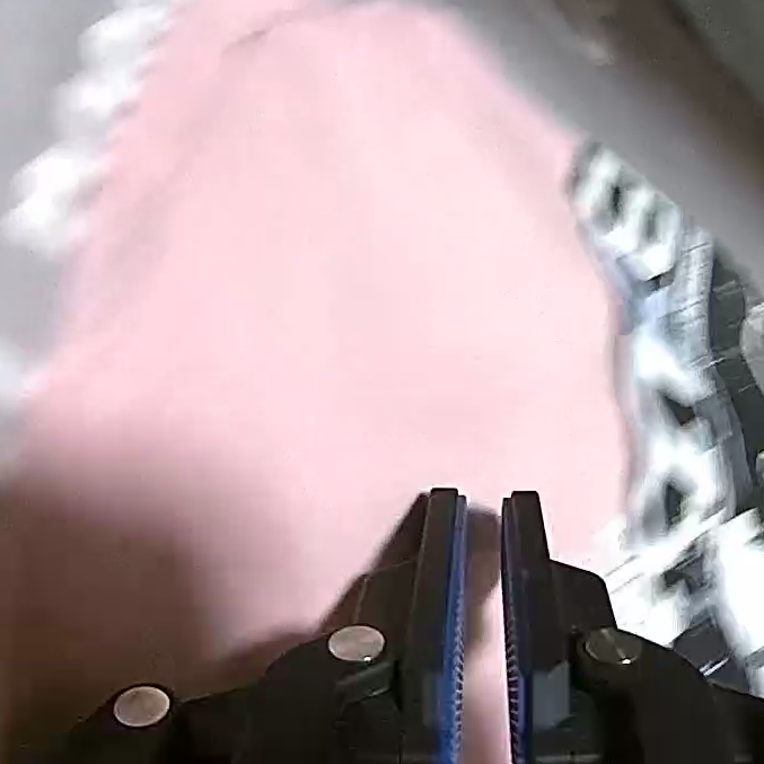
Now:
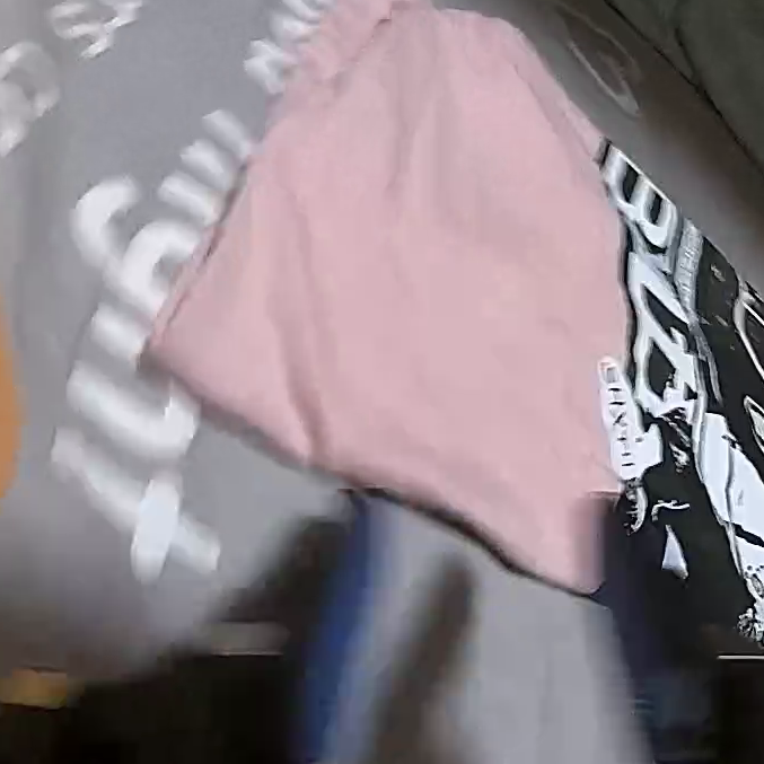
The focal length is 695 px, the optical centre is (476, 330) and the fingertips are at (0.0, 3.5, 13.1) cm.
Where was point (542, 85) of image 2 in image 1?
[490, 96]
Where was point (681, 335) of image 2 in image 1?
[699, 425]
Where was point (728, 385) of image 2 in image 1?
[745, 452]
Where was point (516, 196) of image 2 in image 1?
[462, 314]
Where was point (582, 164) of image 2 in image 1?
[550, 207]
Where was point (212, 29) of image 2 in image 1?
out of view
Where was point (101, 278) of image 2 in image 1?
out of view
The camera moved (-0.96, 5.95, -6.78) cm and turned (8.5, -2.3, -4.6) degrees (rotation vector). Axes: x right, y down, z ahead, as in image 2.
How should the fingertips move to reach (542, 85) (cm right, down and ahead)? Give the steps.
Same point in image 1: (490, 96)
Lens distortion: small
Without the rotation = (490, 96) rotated by (-8.5, 2.3, 4.6) degrees = (531, 209)
Disparity in y = 209 − 85 = 124 px
Pixels from centre = 209 − 330 = -121 px
Depth = (focal length × move down − pixels from centre × move ahead) ÷ disparity = (695 × 5.95 − (-121) × (-6.78)) ÷ 124 = (4135.25 − 820.38) ÷ 124 = 3314.87 ÷ 124 = 26.7 cm
Right of the camera ≈ 2.6 cm
Down from the camera ≈ -9.9 cm
Offset = (right, down, depth) − fingertips = (2.6, -9.9, 26.7) − (0.0, 3.5, 13.1) = (2.6, -13.4, 13.6) cm
If I closed now, would that point be between the fingertips? no
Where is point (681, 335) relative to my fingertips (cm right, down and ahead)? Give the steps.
Same point in image 1: (699, 425)
Lens distortion: small
Without the rotation = (699, 425) rotated by (-8.5, 2.3, 4.6) degrees = (725, 555)
Disparity in y = 555 − 335 = 220 px
Pixels from centre = 555 − 330 = 225 px
Depth = (focal length × move down − pixels from centre × move ahead) ÷ disparity = (695 × 5.95 − 225 × (-6.78)) ÷ 220 = (4135.25 − (-1525.5)) ÷ 220 = 5660.75 ÷ 220 = 25.7 cm
Right of the camera ≈ 7.8 cm
Down from the camera ≈ 0.2 cm
Offset = (right, down, depth) − fingertips = (7.8, 0.2, 25.7) − (0.0, 3.5, 13.1) = (7.8, -3.3, 12.6) cm
If I closed now, would that point be between the fingertips? no
